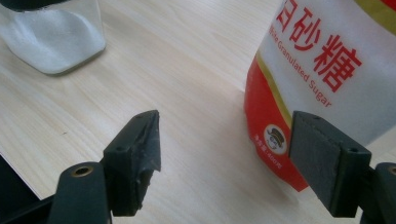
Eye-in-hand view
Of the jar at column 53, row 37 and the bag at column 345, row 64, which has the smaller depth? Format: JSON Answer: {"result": "bag"}
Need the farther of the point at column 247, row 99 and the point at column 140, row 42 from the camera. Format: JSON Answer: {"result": "point at column 140, row 42"}
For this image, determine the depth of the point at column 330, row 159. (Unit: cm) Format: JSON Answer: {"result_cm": 7.3}
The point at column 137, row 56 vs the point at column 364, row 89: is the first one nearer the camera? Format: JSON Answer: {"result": false}
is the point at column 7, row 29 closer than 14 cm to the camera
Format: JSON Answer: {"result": false}
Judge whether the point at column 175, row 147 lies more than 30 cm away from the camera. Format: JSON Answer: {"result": false}
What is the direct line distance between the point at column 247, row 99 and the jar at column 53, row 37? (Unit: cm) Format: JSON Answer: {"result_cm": 18.9}
